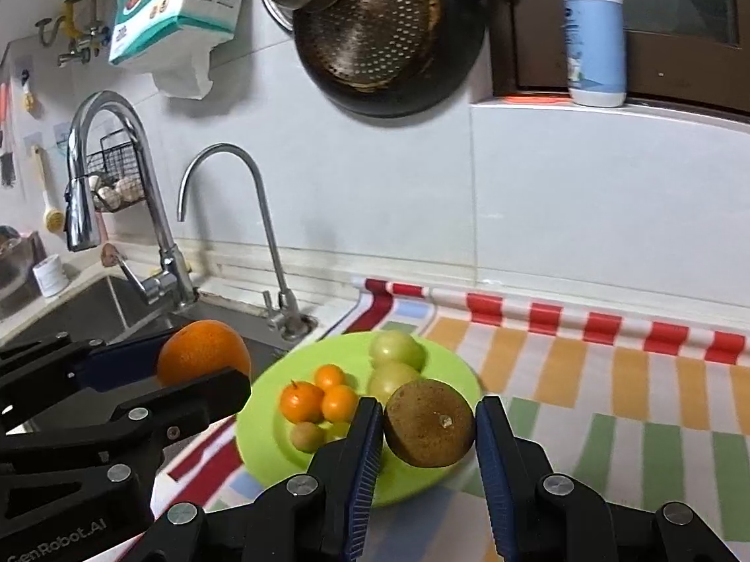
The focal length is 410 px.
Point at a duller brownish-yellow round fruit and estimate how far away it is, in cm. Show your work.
Position in the image: (428, 423)
Edge pixels: (429, 379), (429, 467)
Apparent size = 467 - 379 = 88 px
True size ≈ 2.6 cm
Distance = focal length * true size / apparent size = 410 * 2.6 / 88 = 12.1 cm
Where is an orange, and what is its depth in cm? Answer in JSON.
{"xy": [208, 346], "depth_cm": 14.2}
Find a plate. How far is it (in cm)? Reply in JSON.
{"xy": [263, 442], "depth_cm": 31.3}
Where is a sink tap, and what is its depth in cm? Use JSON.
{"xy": [83, 233], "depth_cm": 33.3}
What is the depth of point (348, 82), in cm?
37.8
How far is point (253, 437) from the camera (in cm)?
31.6
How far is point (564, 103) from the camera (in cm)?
35.7
